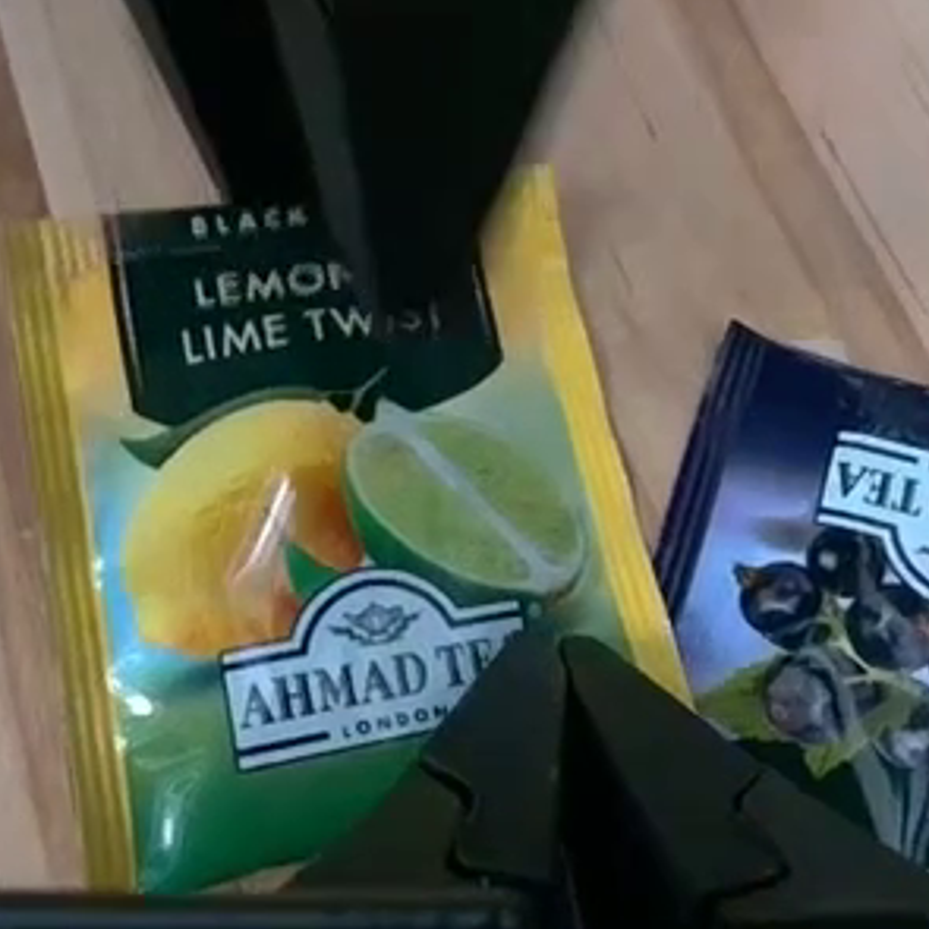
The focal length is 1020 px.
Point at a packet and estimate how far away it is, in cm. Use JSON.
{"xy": [335, 492], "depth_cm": 10.3}
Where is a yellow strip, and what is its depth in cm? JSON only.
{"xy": [55, 256], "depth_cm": 10.8}
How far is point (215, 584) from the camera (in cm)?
10.0
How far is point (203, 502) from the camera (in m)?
0.102
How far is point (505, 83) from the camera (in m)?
0.094
